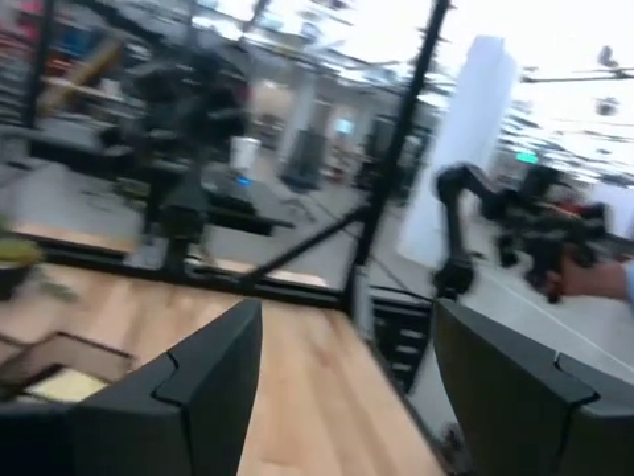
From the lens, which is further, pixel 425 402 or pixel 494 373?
pixel 425 402

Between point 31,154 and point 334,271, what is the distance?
918mm

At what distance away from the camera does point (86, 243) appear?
80.0 centimetres

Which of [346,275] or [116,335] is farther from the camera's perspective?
[346,275]

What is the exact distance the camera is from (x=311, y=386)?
592 mm

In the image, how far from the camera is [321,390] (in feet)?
1.930

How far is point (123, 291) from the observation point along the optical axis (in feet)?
2.314

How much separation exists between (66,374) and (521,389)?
49.7 centimetres

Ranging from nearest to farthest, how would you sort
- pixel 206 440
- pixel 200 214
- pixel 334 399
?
pixel 206 440, pixel 334 399, pixel 200 214

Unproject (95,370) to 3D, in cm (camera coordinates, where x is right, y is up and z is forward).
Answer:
(-24.4, -14.7, 46.4)

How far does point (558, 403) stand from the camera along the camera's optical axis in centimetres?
6.2

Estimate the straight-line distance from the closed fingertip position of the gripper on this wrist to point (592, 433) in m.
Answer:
0.061

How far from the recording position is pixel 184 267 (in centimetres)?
81.1

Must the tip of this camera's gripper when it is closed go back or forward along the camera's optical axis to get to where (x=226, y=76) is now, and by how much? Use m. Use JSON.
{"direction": "forward", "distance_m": 0.404}

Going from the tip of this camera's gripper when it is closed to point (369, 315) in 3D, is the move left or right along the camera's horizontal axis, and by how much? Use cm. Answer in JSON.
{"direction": "right", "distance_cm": 9.2}

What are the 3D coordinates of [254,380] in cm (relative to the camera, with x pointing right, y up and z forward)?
(-1.4, -3.2, 9.5)

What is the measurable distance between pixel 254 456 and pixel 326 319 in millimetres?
388

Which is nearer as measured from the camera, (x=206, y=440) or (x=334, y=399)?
(x=206, y=440)

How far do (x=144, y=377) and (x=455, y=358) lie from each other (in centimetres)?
6.3

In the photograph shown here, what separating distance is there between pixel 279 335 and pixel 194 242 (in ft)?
0.903

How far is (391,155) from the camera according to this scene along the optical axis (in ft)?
2.640

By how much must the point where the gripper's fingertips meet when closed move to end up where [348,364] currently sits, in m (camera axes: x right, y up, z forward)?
(0.040, -0.179, 0.564)

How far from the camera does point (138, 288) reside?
2.396ft

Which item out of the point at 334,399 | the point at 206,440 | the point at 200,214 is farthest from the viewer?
the point at 200,214

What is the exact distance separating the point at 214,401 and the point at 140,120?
0.517m

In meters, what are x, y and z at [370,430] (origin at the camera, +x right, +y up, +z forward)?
(0.067, -0.242, 0.535)

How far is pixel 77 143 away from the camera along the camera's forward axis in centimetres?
120.4
